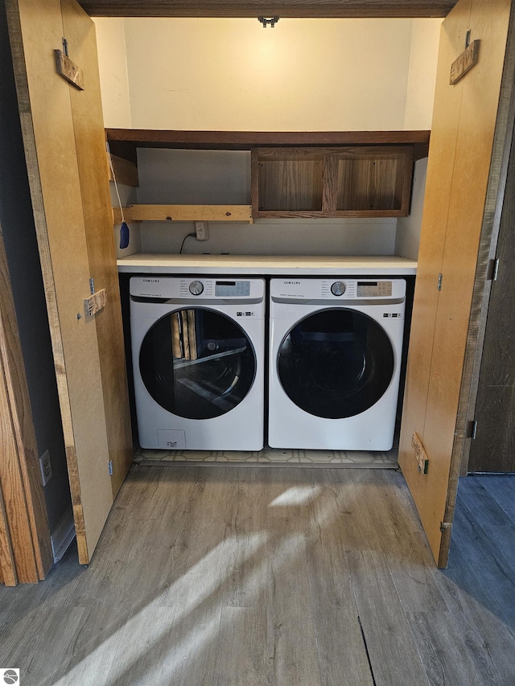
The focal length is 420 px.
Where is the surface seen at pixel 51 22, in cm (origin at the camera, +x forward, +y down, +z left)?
(122, -93, 60)

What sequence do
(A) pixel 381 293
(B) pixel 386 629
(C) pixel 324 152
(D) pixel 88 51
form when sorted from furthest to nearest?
(C) pixel 324 152 → (A) pixel 381 293 → (D) pixel 88 51 → (B) pixel 386 629

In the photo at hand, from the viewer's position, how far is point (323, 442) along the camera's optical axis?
2133 millimetres

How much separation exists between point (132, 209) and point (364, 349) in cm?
140

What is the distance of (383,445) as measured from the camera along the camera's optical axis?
214 centimetres

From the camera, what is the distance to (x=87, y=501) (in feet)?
4.85

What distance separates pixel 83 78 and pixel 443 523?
197 cm

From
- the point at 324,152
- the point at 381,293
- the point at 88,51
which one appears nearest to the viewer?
the point at 88,51

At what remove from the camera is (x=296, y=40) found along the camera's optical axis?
2326 mm

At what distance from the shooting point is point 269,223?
2.59 meters

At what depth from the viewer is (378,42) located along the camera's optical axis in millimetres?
2326

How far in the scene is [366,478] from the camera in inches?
79.2

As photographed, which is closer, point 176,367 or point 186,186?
point 176,367

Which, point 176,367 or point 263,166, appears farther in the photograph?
point 263,166

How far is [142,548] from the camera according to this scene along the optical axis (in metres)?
1.58

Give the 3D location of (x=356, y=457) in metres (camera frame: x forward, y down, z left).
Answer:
(2.16, 0.59, -0.51)

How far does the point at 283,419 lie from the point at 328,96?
1.84 meters

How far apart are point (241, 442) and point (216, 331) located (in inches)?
23.2

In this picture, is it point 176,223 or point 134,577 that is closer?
point 134,577

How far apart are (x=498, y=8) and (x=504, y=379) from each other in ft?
4.55

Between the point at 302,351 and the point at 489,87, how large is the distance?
3.96 feet

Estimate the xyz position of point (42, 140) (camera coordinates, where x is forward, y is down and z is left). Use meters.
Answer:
(1.17, -0.56, 0.60)

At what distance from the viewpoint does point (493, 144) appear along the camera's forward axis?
45.1 inches
